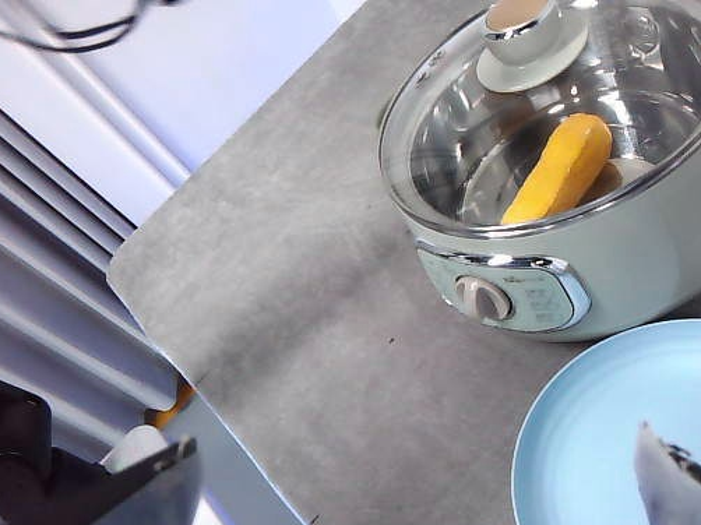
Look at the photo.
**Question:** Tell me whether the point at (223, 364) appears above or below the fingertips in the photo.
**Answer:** Above

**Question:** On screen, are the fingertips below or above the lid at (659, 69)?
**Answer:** Below

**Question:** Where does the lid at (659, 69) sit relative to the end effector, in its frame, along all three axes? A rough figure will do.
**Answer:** Right: 17 cm; up: 9 cm; forward: 38 cm

